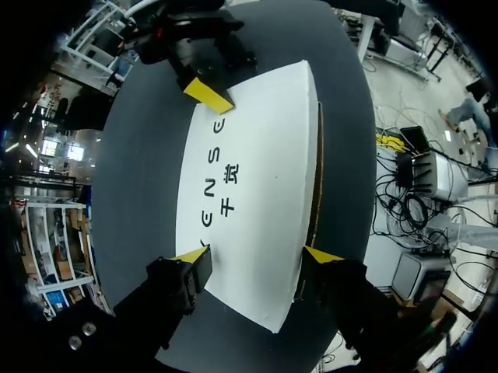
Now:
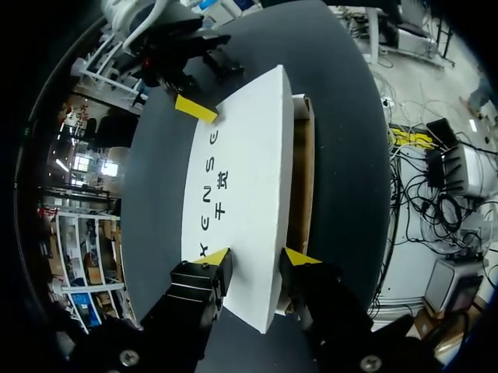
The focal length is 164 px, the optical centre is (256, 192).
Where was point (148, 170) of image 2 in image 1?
[127, 155]
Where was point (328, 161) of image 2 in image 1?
[328, 161]
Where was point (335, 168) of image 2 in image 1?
[333, 167]
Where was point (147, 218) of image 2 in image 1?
[126, 208]
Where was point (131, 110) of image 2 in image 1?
[102, 90]
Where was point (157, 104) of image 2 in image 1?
[139, 84]
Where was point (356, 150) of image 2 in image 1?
[352, 154]
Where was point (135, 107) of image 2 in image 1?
[108, 87]
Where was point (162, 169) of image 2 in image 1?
[145, 154]
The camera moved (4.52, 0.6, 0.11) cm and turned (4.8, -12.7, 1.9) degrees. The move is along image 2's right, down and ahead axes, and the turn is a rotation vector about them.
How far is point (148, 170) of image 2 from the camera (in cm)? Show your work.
In image 1: (127, 155)
Lens distortion: too large to triangulate
Depth: about 35.3 cm
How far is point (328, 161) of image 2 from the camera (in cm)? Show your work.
In image 1: (328, 161)
Lens distortion: too large to triangulate
Depth: about 15.5 cm
